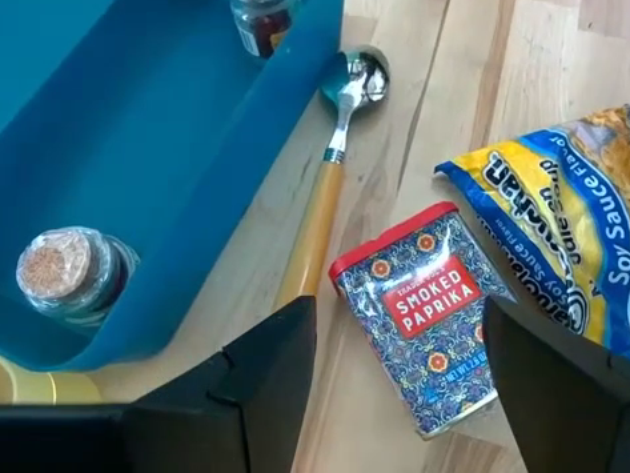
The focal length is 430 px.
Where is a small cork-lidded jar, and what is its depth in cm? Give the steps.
Location: (76, 264)
Edges: (48, 315), (95, 230)
Span in the image = sqrt((95 - 48)^2 + (315 - 230)^2) = 97 px
Actual span: about 3.8 cm
Depth = focal length * actual span / span in the image = 430 * 3.8 / 97 = 16.8 cm
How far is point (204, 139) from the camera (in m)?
0.26
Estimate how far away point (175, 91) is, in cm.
27.6
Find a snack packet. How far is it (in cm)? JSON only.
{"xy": [562, 187], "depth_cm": 20.5}
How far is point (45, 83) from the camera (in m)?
0.28
